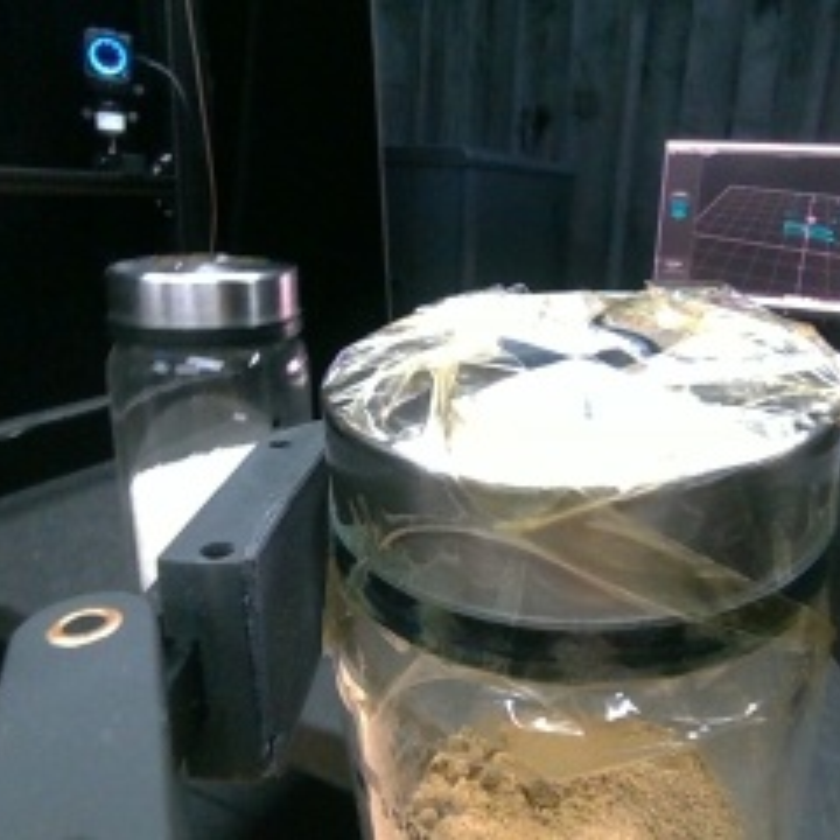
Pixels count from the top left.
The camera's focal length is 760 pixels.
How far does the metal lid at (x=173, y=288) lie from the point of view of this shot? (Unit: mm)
Estimated at 194 mm.

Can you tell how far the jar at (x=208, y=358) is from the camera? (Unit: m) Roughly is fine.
Somewhere near 0.20 m.

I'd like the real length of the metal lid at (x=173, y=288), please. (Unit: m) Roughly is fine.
Roughly 0.05 m at its longest.

